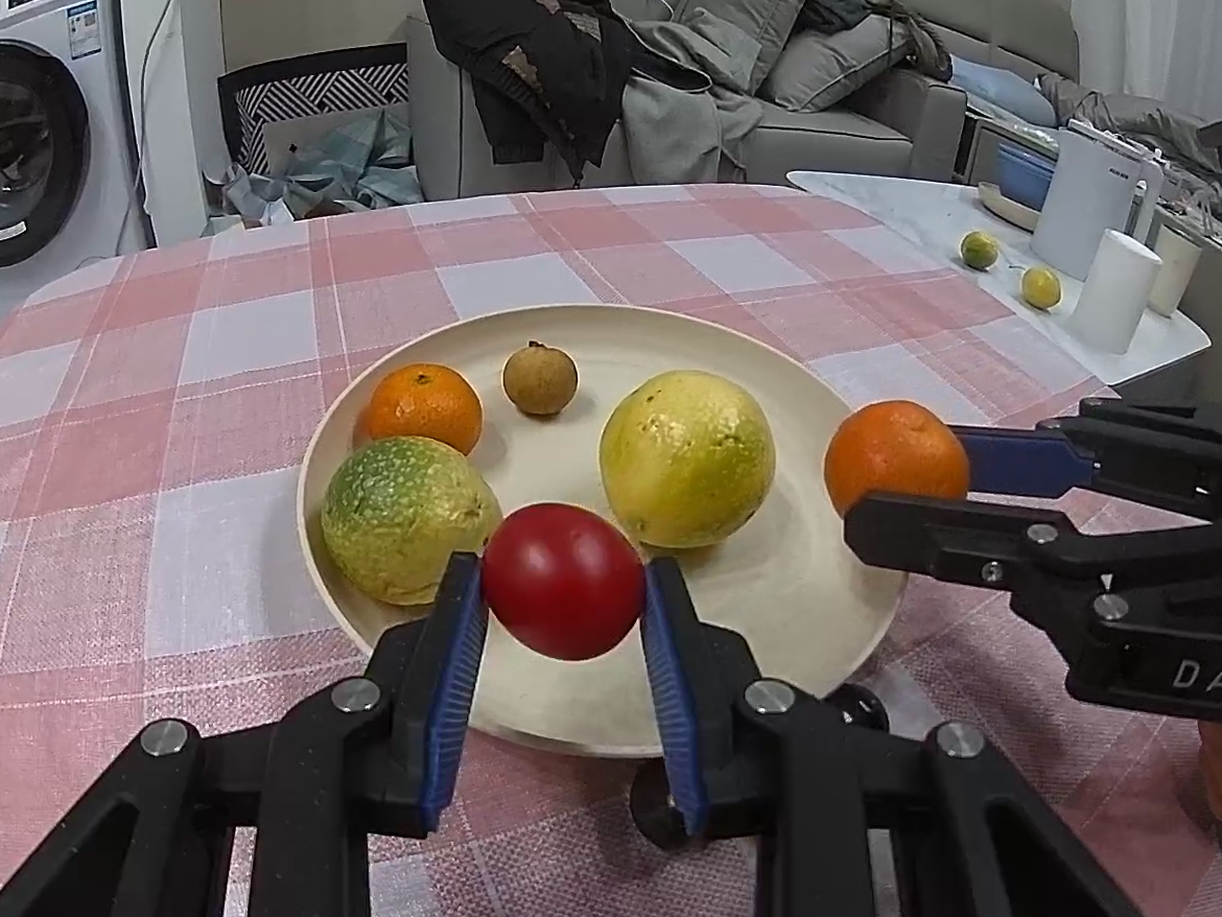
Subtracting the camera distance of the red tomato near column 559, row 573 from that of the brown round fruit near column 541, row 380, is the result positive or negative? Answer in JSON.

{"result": "positive"}

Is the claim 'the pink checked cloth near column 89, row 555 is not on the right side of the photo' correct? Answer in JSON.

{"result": "yes"}

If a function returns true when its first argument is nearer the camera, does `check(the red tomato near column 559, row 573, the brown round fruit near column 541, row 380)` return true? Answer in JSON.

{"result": "yes"}

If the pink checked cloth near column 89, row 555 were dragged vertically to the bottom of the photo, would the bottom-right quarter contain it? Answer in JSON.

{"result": "no"}

